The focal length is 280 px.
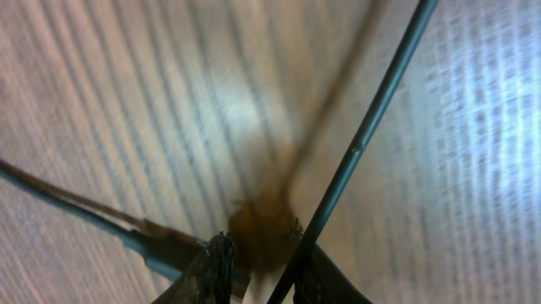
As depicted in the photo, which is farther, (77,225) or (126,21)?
(77,225)

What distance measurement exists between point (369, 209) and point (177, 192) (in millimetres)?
69

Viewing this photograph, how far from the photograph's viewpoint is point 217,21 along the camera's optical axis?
83 mm

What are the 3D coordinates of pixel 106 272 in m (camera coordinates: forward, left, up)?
(0.119, 0.071, -0.053)

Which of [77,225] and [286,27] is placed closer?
[286,27]

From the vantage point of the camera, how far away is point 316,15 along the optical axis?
3.08 inches

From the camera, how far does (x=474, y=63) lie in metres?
0.08

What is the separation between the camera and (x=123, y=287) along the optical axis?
11.9 centimetres

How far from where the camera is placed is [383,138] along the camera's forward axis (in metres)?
0.09

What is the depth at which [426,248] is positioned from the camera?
9.3 cm

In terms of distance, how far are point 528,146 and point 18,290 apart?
21.3 centimetres

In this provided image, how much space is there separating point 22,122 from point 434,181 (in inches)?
5.88

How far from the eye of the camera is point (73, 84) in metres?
0.10

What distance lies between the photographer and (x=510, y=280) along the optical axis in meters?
0.09

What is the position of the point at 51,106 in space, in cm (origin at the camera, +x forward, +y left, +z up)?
(10.0, 8.0, 1.6)

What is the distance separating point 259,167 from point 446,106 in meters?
0.06

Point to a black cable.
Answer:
[363,139]
